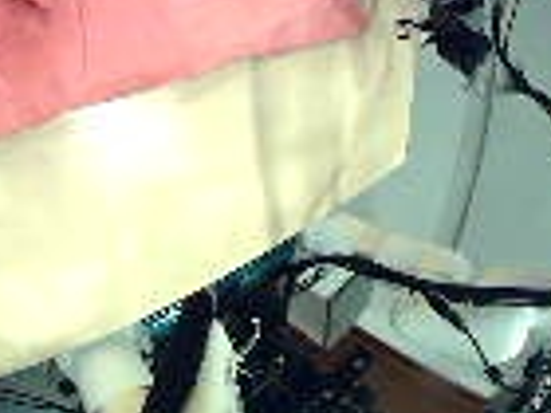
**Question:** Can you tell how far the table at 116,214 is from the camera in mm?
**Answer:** 276 mm

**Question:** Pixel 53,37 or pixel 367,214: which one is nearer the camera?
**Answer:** Pixel 53,37

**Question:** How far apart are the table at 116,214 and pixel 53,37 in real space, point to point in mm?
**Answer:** 179 mm

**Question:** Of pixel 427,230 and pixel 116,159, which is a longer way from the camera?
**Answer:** Pixel 427,230

